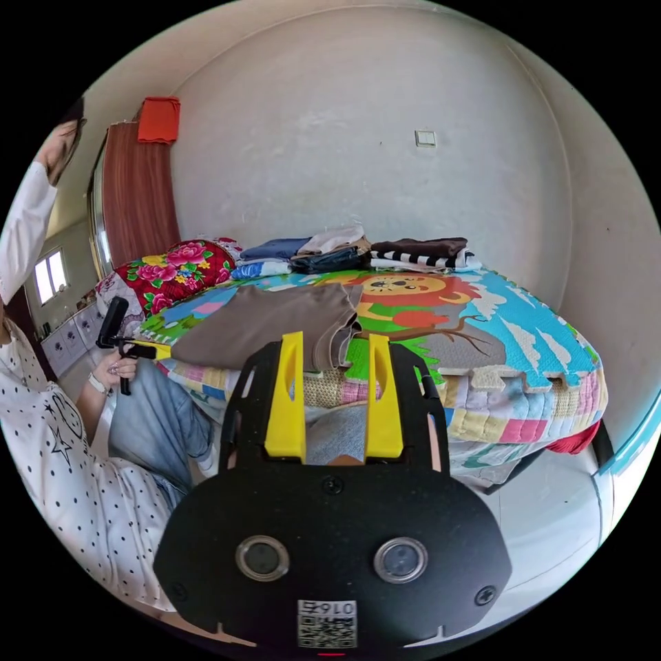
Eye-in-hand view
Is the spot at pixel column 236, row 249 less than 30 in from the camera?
No.
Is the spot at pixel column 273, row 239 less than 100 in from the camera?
Yes.
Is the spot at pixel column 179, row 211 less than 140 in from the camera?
Yes.
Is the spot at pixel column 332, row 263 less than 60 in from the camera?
Yes.
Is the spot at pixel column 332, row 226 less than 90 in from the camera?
Yes.
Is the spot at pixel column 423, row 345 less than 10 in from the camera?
No.
